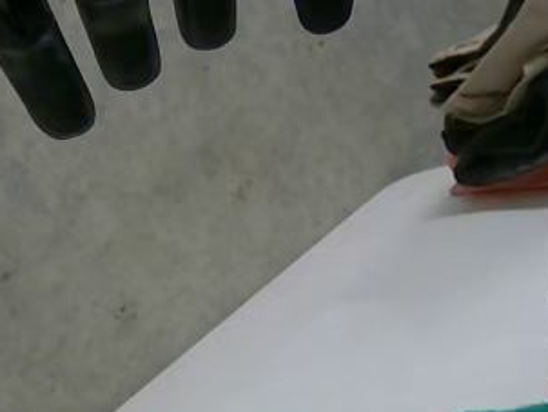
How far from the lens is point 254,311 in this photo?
76.6 centimetres

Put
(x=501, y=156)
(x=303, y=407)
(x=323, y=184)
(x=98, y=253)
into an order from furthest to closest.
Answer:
1. (x=323, y=184)
2. (x=98, y=253)
3. (x=501, y=156)
4. (x=303, y=407)

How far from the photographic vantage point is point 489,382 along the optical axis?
399 mm

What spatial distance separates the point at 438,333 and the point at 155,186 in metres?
0.400

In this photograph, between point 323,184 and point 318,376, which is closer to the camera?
point 318,376

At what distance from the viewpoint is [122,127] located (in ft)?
2.552

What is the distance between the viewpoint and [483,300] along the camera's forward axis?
50.2 centimetres

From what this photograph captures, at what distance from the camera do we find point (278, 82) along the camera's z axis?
917 millimetres

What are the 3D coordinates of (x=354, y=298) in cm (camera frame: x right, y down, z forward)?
(7.4, 8.5, 64.3)

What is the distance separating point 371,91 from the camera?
3.327 ft

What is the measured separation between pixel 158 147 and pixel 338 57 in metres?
0.313

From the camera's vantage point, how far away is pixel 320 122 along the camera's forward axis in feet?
3.111

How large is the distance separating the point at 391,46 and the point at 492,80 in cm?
47.1

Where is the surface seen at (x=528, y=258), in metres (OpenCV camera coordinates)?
(0.194, 0.040, 0.527)

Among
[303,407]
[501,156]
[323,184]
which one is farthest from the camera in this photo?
[323,184]

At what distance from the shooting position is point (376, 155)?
0.999m

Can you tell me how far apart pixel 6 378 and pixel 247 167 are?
14.12 inches

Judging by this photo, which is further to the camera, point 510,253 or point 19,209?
point 19,209

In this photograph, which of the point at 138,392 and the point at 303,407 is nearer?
the point at 303,407

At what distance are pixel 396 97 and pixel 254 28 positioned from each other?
0.817 feet

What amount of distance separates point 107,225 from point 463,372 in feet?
1.442

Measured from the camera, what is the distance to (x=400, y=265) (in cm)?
65.6

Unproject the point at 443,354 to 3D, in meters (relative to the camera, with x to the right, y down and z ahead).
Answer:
(0.112, 0.098, 0.457)
